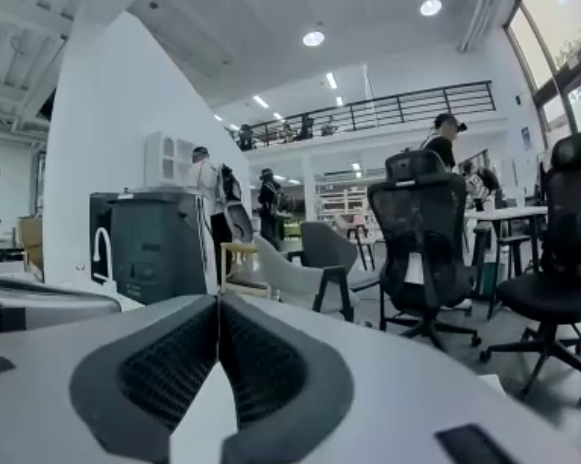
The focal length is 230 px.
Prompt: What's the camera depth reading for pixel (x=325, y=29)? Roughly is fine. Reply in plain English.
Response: It's about 4.8 m away.

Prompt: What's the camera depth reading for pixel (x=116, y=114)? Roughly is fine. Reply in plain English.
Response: It's about 1.8 m away.

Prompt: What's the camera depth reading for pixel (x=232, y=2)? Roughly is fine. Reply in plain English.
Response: It's about 3.6 m away.

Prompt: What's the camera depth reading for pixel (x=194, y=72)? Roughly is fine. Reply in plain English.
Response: It's about 5.7 m away.

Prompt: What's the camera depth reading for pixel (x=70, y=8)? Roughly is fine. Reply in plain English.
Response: It's about 0.7 m away.

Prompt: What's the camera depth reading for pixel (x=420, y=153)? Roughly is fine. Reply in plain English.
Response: It's about 1.1 m away.

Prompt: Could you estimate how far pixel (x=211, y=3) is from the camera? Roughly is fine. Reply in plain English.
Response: The camera is 3.5 m from pixel (x=211, y=3).

